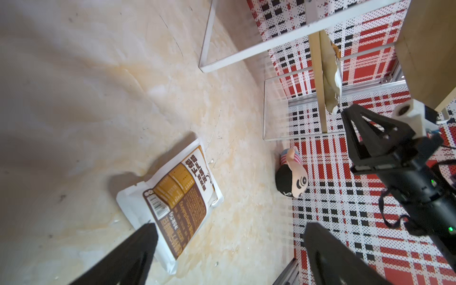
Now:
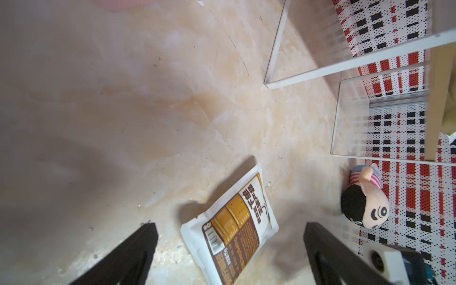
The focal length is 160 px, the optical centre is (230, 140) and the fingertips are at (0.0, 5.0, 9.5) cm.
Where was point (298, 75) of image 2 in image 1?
[226, 57]
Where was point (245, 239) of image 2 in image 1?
[192, 204]
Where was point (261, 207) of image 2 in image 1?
[205, 175]
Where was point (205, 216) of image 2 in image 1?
[145, 184]
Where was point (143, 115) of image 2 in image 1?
[57, 70]
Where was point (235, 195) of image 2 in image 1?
[178, 165]
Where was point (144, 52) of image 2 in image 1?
[55, 2]
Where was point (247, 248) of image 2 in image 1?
[194, 213]
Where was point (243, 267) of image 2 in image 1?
[192, 234]
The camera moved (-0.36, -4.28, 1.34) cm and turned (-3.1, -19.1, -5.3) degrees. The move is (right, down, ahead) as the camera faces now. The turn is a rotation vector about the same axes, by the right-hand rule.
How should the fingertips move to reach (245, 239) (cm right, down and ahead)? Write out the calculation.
Match in image 1: (192, 204)
Lens distortion: small
Corrected for the turn = (192, 204) rotated by (3.1, 19.1, 5.3) degrees = (241, 191)
Parallax in y = 191 − 239 = -48 px
Pixels from centre = 191 − 140 = 51 px
Depth = (focal length × move down − pixels from centre × move ahead) ÷ parallax = (160 × (-4.28) − 51 × 1.34) ÷ (-48) = (-684.8 − 68.34) ÷ (-48) = -753.14 ÷ (-48) = 15.7 cm
Right of the camera ≈ 1.5 cm
Down from the camera ≈ 9.1 cm
Offset = (right, down, depth) − fingertips = (1.5, 9.1, 15.7) − (0.0, 5.0, 9.5) = (1.5, 4.1, 6.2) cm
Between the fingers? no
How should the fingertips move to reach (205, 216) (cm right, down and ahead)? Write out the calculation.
Match in image 1: (145, 184)
Lens distortion: small
Corrected for the turn = (145, 184) rotated by (3.1, 19.1, 5.3) degrees = (203, 166)
Parallax in y = 166 − 216 = -50 px
Pixels from centre = 166 − 140 = 26 px
Depth = (focal length × move down − pixels from centre × move ahead) ÷ parallax = (160 × (-4.28) − 26 × 1.34) ÷ (-50) = (-684.8 − 34.84) ÷ (-50) = -719.64 ÷ (-50) = 14.4 cm
Right of the camera ≈ -2.3 cm
Down from the camera ≈ 6.3 cm
Offset = (right, down, depth) − fingertips = (-2.3, 6.3, 14.4) − (0.0, 5.0, 9.5) = (-2.3, 1.3, 4.9) cm
Between the fingers? no
